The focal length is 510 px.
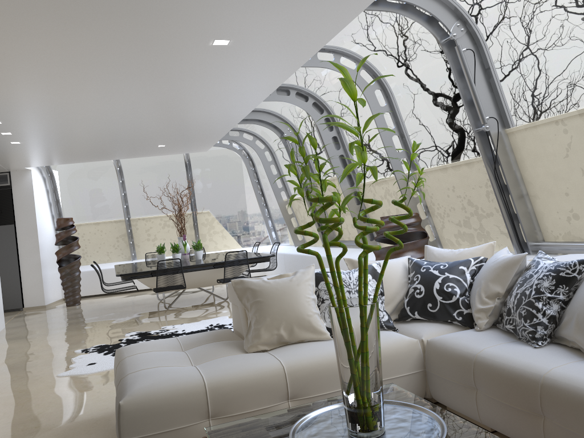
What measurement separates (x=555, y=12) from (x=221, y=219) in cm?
929

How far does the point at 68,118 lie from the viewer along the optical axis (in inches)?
258

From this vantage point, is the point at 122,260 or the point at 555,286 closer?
the point at 555,286

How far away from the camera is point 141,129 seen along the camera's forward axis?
7678 millimetres

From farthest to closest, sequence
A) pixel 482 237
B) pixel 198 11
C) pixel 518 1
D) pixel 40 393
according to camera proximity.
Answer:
pixel 482 237
pixel 40 393
pixel 518 1
pixel 198 11

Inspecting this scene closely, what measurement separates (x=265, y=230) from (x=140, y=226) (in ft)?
9.75

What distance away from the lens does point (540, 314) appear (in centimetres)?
274

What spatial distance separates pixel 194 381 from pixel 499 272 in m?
1.96

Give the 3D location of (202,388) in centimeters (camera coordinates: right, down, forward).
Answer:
(-49, 92, 275)

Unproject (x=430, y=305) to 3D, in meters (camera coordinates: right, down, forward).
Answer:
(0.96, 0.60, 3.48)

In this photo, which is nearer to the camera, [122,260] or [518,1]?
[518,1]

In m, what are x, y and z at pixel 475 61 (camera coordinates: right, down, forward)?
(1.68, -1.44, 4.63)

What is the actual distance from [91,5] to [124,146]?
5.77m

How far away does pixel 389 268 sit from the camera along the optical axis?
3826mm

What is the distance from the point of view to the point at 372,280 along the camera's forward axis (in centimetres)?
362

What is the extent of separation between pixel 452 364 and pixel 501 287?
1.94 feet

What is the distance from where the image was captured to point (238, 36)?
433cm

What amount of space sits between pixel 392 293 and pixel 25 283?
9.29 metres

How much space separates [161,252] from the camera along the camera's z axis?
30.4 feet

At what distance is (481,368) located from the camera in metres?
2.72

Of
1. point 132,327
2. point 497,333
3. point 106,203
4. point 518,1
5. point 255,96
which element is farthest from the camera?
point 106,203

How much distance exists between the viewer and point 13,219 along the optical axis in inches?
413

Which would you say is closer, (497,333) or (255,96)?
(497,333)
